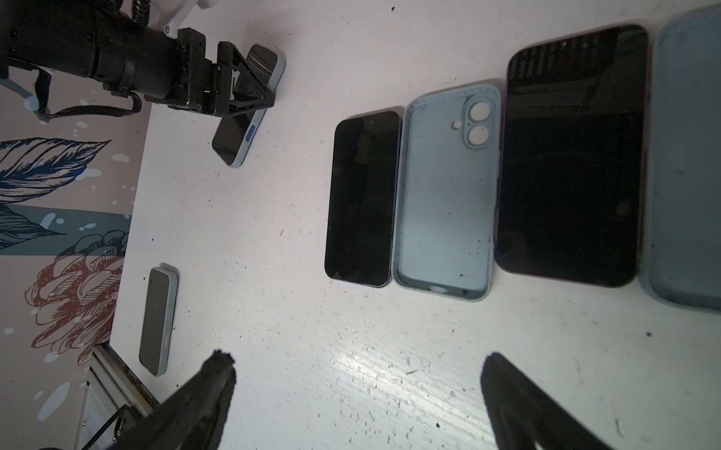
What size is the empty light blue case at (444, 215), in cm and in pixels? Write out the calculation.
Real size: about 15.3 cm
Endpoints: (440, 293), (453, 88)
Size in pixels = sqrt((453 - 440)^2 + (293 - 88)^2) = 205 px
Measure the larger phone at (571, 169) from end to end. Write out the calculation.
Real size: about 14.8 cm
Endpoints: (566, 280), (579, 34)
Size in pixels = sqrt((579 - 566)^2 + (280 - 34)^2) = 246 px
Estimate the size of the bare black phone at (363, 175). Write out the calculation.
Real size: about 14.7 cm
Endpoints: (356, 282), (368, 114)
Size in pixels = sqrt((368 - 356)^2 + (282 - 114)^2) = 168 px
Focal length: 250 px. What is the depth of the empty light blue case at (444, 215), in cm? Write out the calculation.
Distance = focal length * real size / size in pixels = 250 * 15.3 / 205 = 18.7 cm
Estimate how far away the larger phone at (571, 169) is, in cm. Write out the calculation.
Distance = focal length * real size / size in pixels = 250 * 14.8 / 246 = 15.0 cm
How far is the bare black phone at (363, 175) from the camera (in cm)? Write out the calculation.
Distance = focal length * real size / size in pixels = 250 * 14.7 / 168 = 21.9 cm
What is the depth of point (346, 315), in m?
0.239
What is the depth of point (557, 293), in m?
0.163
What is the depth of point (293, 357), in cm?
26.6
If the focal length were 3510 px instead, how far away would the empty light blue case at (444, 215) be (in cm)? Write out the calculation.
Distance = focal length * real size / size in pixels = 3510 * 15.3 / 205 = 262.0 cm
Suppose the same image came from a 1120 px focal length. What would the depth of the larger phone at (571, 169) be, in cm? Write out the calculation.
Distance = focal length * real size / size in pixels = 1120 * 14.8 / 246 = 67.4 cm
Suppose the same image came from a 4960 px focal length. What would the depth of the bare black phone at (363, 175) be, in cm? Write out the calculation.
Distance = focal length * real size / size in pixels = 4960 * 14.7 / 168 = 434.0 cm
